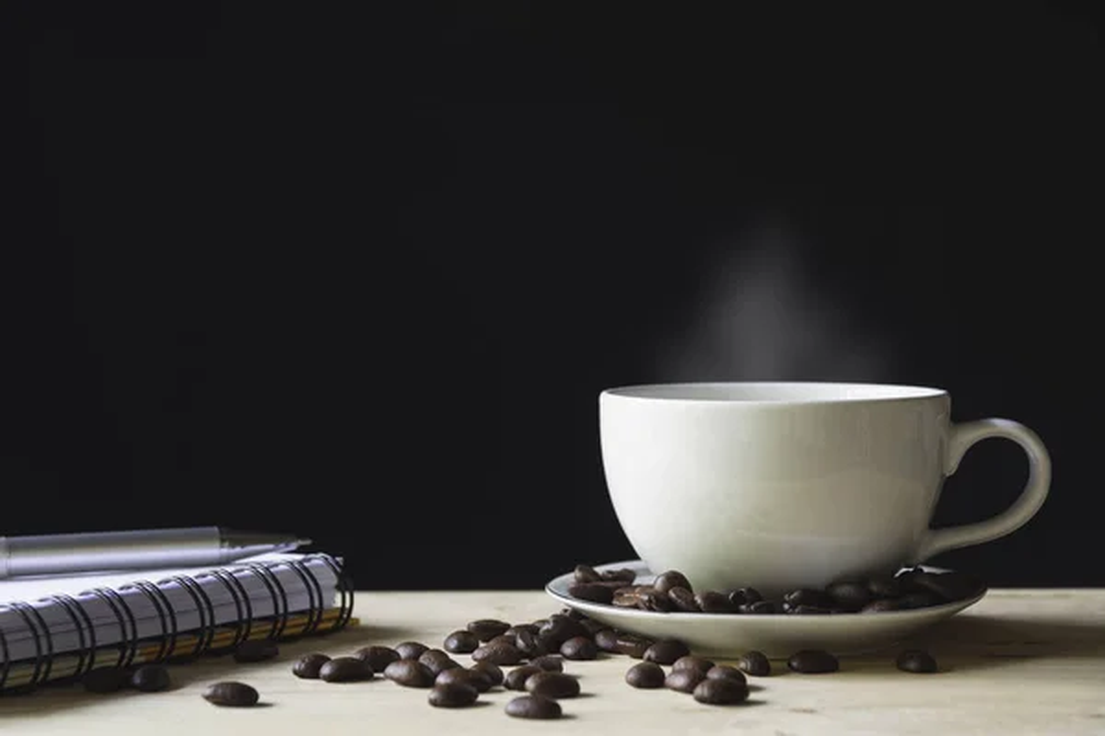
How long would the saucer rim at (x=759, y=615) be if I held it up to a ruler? 12.5 cm
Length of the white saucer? 12.3 cm
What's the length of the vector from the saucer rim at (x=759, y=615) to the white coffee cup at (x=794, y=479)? 4.3 cm
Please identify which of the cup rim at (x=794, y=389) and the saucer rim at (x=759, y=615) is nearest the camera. The saucer rim
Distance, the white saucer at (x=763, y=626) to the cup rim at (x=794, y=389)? 12.5 cm
